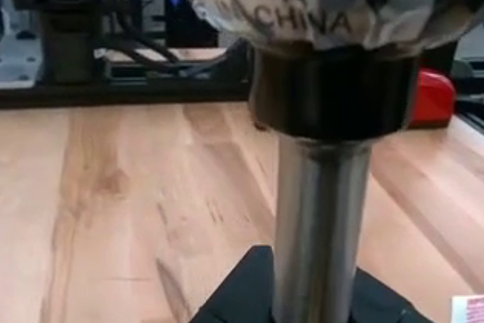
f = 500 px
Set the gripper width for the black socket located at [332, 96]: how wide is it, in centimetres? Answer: 1.1 centimetres
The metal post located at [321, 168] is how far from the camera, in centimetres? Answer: 6.3 centimetres
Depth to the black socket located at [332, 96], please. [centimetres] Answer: 5.8 centimetres
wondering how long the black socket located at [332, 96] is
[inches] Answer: 0.8 inches
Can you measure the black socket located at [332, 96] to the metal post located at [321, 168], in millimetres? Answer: 10 millimetres
